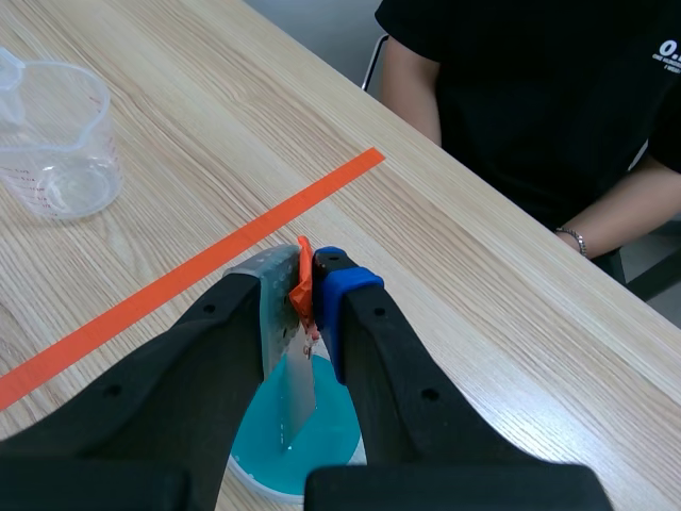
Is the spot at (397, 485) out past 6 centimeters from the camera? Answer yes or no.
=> no
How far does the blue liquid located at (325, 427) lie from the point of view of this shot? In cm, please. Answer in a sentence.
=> It's about 25.8 centimeters away.
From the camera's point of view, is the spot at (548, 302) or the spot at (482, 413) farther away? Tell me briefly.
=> the spot at (548, 302)
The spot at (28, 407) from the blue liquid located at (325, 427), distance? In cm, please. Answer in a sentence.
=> The distance is about 18.3 centimeters.
